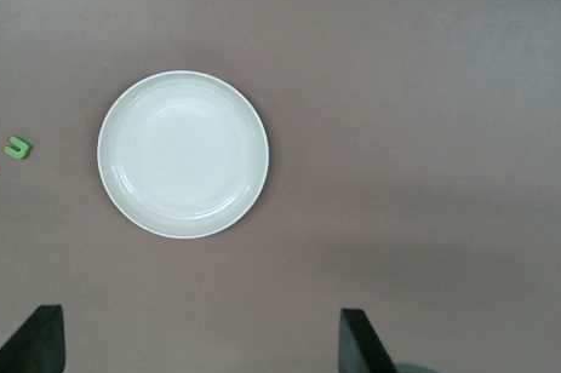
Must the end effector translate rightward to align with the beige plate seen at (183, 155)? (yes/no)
no
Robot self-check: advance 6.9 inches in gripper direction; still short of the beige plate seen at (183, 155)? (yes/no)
yes
